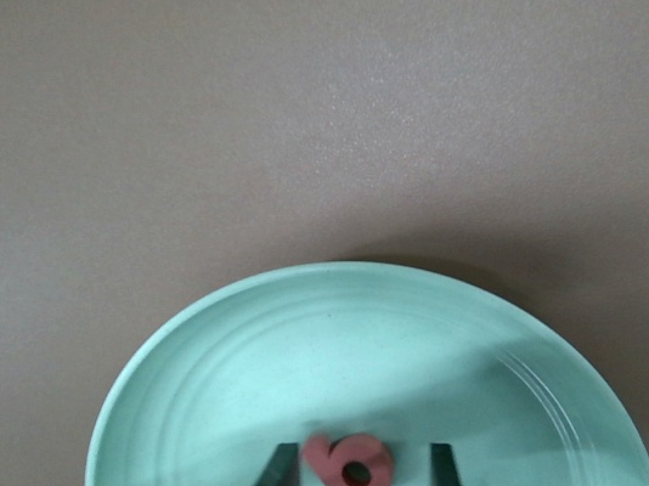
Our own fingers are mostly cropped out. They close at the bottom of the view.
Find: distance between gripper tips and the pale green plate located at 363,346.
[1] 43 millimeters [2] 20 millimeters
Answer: [1] 43 millimeters
